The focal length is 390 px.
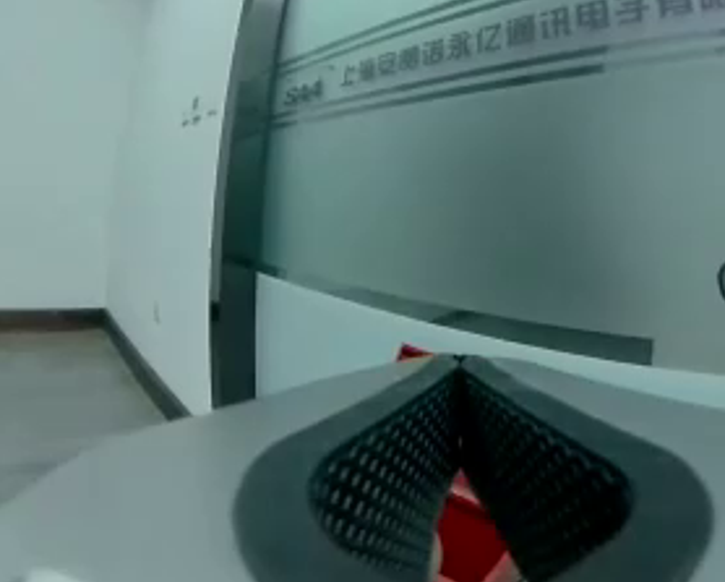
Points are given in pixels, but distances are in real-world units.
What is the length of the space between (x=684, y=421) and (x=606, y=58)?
23.28 inches

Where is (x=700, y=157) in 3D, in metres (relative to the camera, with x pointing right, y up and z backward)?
(0.441, 0.148, -0.375)

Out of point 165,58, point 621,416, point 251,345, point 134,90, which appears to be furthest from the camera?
point 134,90

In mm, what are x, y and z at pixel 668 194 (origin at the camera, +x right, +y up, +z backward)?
(409, 106, -417)

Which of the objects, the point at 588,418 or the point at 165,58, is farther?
the point at 165,58

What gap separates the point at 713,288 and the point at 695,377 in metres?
0.13

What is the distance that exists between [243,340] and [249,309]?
9.7 centimetres

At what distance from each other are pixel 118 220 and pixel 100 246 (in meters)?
0.45

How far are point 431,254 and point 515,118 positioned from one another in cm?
29.5

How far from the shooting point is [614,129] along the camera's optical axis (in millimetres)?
450

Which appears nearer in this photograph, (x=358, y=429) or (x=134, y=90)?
(x=358, y=429)

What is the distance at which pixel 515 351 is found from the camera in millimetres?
638

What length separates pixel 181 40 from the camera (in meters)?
1.57

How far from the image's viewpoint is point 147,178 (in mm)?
1880

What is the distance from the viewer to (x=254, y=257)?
119.2 centimetres

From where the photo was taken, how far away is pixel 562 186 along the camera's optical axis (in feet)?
1.73

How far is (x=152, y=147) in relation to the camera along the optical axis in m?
1.82

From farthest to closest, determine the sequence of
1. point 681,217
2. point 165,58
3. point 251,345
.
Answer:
point 165,58
point 251,345
point 681,217

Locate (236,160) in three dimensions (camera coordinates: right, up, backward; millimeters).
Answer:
(-375, 356, -1095)

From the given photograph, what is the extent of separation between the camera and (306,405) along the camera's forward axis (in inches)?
3.68

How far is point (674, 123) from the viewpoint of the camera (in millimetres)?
388

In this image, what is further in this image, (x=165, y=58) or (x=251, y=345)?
(x=165, y=58)

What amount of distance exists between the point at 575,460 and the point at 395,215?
2.429 feet
